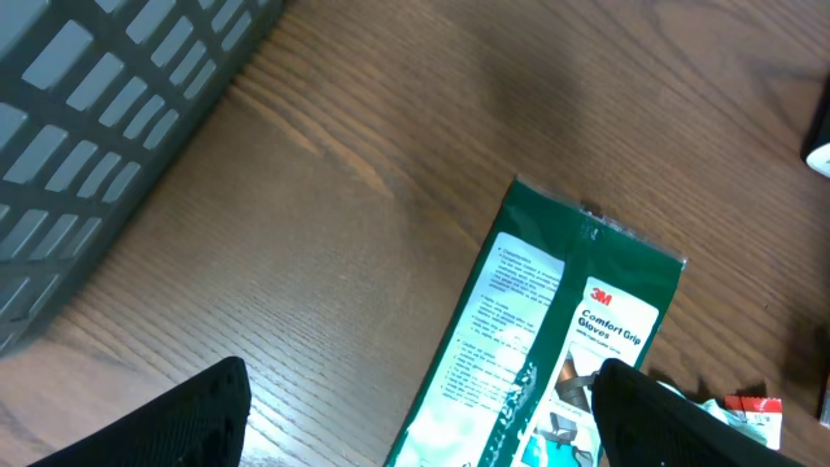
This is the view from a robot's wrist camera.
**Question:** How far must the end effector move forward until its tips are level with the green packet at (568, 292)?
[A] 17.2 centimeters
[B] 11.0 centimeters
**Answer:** A

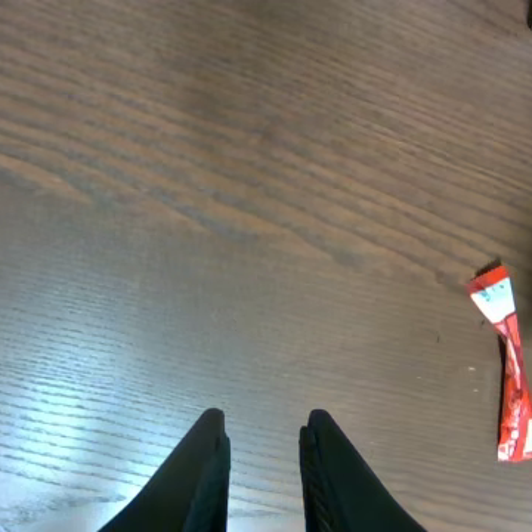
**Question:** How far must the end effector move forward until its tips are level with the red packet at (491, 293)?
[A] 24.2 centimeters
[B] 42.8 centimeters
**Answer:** A

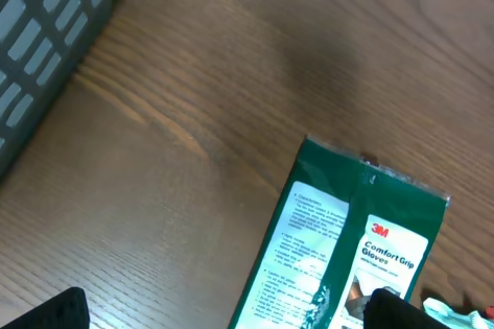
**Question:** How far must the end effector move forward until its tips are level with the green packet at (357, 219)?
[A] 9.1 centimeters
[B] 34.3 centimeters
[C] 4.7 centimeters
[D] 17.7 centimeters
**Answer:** D

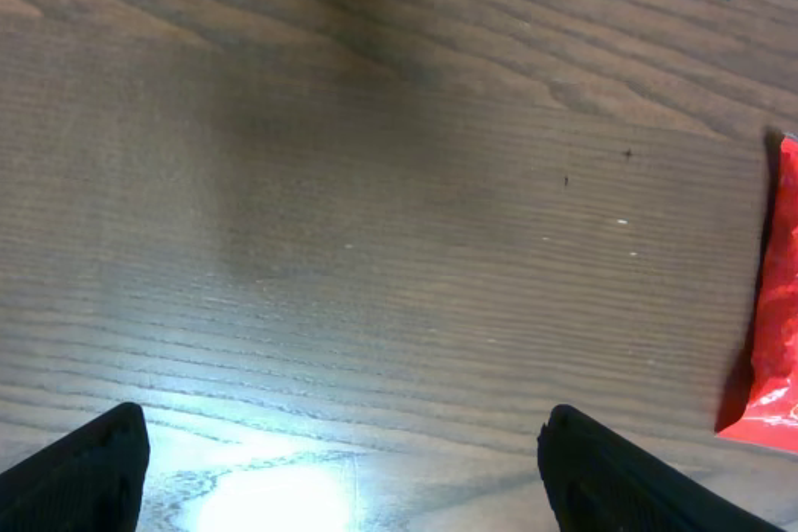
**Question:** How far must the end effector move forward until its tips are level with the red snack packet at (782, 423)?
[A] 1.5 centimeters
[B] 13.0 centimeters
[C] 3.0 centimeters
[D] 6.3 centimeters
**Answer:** B

